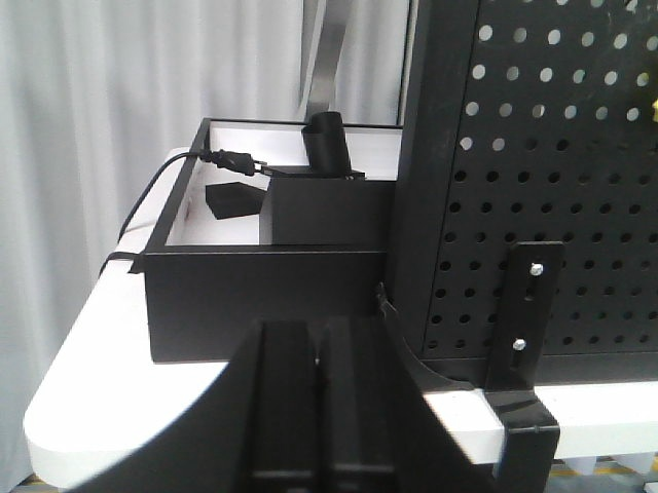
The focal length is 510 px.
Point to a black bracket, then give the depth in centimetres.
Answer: [526, 309], 27.1 cm
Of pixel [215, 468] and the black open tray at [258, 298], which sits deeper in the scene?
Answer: Comparing how far pixel [215, 468] and the black open tray at [258, 298] are from the camera, the farther is the black open tray at [258, 298].
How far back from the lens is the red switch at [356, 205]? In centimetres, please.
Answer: I don't see any red switch in this image.
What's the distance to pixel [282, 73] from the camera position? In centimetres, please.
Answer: The depth of pixel [282, 73] is 93.6 cm.
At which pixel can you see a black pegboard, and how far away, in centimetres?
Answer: [555, 175], 25.2 cm
